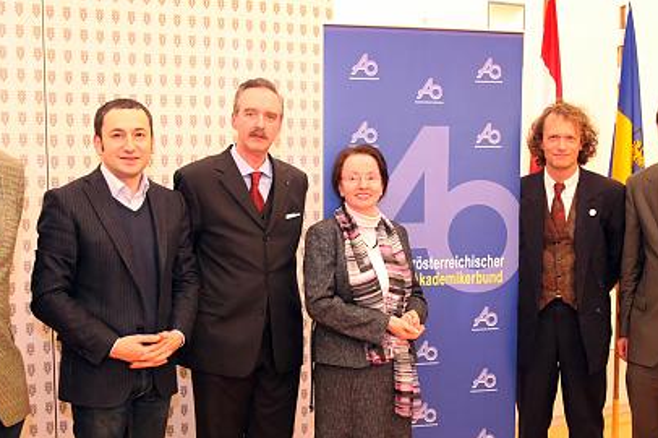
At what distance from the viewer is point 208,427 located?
3.22m

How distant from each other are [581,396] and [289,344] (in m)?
1.21

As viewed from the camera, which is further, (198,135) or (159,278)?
(198,135)

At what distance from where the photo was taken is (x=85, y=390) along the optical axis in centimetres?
287

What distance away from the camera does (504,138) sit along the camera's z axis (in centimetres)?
364

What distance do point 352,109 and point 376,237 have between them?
549 millimetres

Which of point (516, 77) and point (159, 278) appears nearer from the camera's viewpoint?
point (159, 278)

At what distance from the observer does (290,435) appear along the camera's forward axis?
3356 mm

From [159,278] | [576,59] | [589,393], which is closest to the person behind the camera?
[159,278]

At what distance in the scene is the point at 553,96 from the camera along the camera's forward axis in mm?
5487

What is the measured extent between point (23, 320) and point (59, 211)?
2.78 ft

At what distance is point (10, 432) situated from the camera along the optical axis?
271cm

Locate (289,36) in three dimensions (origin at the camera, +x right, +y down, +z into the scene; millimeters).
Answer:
(-168, -789, 3993)

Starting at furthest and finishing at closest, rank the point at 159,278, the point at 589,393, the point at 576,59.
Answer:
the point at 576,59, the point at 589,393, the point at 159,278

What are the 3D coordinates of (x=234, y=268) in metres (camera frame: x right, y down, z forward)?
(-0.33, 0.17, 3.15)

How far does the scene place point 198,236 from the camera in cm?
320

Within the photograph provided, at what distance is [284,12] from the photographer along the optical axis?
397 centimetres

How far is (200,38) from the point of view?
3.83m

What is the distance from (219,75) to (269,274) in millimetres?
1082

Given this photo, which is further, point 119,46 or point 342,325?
point 119,46

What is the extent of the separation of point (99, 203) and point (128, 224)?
11 cm

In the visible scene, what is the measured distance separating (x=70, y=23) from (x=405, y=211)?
1474 millimetres

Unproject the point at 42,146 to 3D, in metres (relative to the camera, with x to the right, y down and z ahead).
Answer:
(-1.09, -0.27, 3.58)
